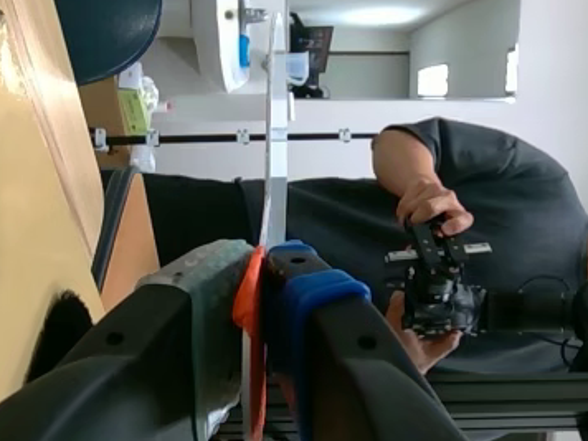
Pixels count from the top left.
Query: Work out how much farther the point at [230, 33] lies from the camera than the point at [491, 352] does. Give it in meters.
Result: 1.30 m
Query: Along the viewing direction, how far away is the point at [359, 17], in meters?
Result: 2.95 m
Query: Compute the depth of the point at [309, 76] in camera coordinates. Give it in meters.
Result: 2.93 m
Query: So how far away from us is the point at [481, 48] in this picture, in meters?
Result: 2.80 m
Query: Tell me the distance from the viewpoint to the point at [583, 179]. Give it in meters.
Result: 2.63 m
Query: In this picture, how far from the camera is the point at [350, 22], in meters?
Result: 2.97 m
